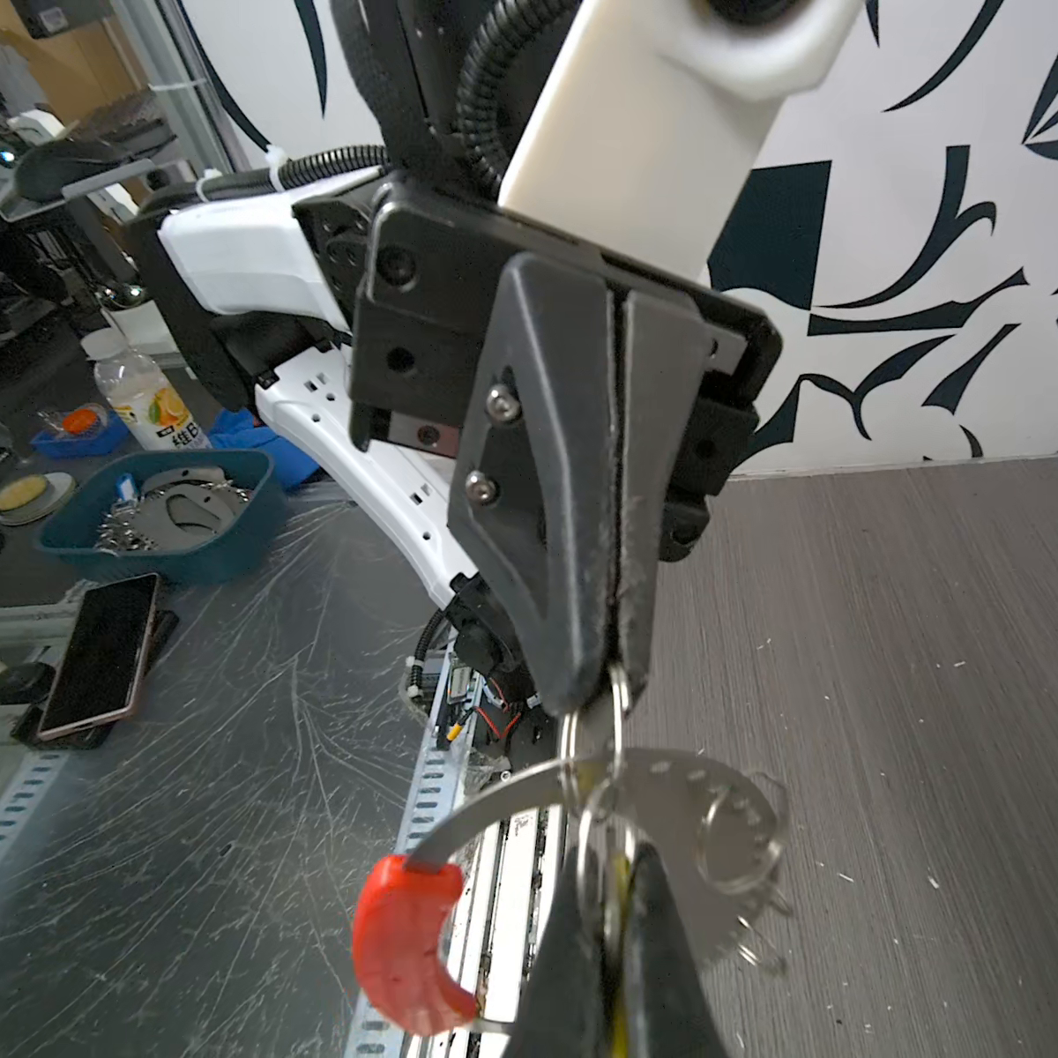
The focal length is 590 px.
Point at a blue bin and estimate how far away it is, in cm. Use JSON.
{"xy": [222, 556], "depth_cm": 64.2}
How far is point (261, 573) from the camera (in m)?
0.669
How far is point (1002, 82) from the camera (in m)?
0.495
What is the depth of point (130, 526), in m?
0.694
